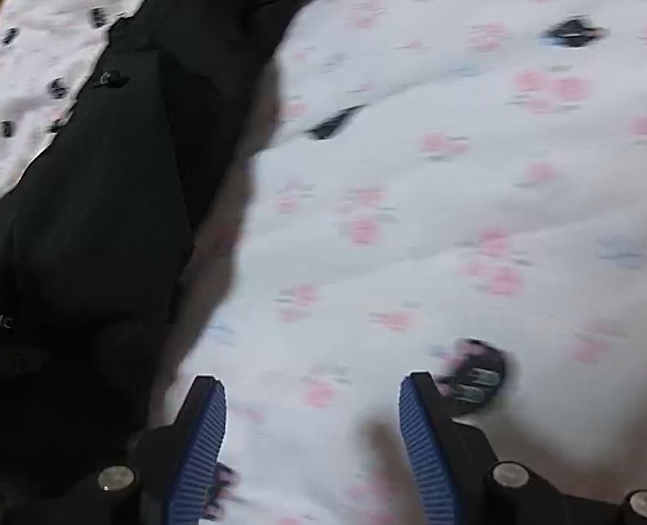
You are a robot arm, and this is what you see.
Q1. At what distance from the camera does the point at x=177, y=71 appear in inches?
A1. 10.7 inches.

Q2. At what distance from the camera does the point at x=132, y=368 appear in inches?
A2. 8.8 inches.

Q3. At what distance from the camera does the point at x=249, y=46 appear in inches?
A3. 12.2 inches.

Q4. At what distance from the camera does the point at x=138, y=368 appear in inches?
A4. 8.9 inches.

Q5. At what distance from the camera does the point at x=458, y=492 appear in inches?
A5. 2.9 inches.

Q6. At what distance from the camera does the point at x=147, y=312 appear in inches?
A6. 9.0 inches.

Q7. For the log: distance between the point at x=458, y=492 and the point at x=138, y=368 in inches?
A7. 7.6 inches.

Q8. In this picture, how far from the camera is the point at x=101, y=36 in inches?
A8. 21.2 inches.

